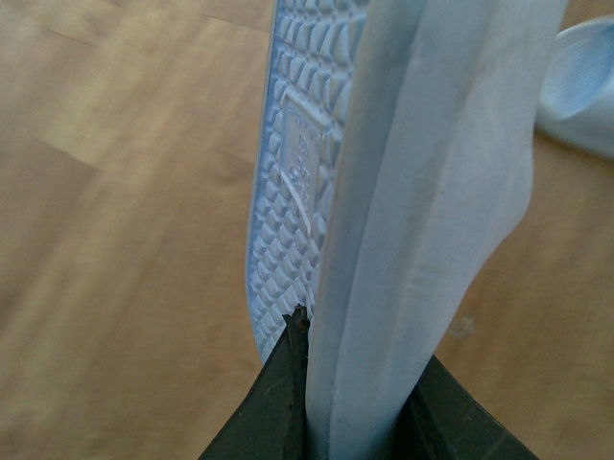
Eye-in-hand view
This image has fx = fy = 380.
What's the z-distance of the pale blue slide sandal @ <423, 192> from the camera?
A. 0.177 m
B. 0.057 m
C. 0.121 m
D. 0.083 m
B. 0.057 m
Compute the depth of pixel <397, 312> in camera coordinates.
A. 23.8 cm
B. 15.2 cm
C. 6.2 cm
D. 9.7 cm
C. 6.2 cm
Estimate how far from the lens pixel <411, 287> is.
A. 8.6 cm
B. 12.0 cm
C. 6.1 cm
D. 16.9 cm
C. 6.1 cm
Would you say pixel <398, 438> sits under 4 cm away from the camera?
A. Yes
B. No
B. No
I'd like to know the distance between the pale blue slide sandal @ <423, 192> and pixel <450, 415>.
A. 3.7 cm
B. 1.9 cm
A. 3.7 cm
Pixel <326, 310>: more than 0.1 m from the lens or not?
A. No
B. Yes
A. No
